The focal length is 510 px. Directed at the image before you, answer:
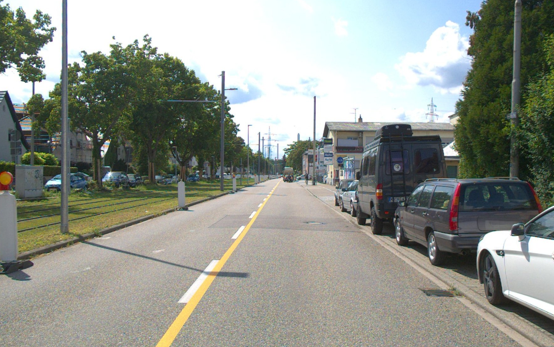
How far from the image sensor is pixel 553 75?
17.8 m

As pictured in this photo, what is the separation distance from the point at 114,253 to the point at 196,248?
60.3 inches

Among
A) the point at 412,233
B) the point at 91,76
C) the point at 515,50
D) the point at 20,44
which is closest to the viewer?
the point at 412,233

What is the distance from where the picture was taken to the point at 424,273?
815 cm

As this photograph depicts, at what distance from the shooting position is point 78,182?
3623 cm

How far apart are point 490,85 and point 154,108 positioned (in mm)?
38010

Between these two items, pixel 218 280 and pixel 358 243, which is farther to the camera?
pixel 358 243

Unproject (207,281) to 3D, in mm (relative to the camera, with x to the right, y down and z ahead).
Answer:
(-959, 1414, 7002)

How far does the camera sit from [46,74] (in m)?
27.9

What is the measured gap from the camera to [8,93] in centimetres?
5204

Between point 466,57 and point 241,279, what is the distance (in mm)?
20106

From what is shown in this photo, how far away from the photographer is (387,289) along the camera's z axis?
6.85 m

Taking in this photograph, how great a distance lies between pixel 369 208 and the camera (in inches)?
574

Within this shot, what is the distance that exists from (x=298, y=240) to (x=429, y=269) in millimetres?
3734

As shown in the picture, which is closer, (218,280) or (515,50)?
(218,280)

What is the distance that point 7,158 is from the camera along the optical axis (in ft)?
173

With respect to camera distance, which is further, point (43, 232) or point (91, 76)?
point (91, 76)

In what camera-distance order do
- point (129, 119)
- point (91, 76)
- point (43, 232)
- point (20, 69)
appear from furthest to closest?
1. point (129, 119)
2. point (91, 76)
3. point (20, 69)
4. point (43, 232)

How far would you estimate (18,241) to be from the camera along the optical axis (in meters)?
10.3

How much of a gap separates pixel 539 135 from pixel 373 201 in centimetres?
736

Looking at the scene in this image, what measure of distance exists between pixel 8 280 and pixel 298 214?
13.0 meters

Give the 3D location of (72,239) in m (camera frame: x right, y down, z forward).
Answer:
(-4.53, 1.39, 11.41)

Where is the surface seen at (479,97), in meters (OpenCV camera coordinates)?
(8.69, -3.09, 21.63)
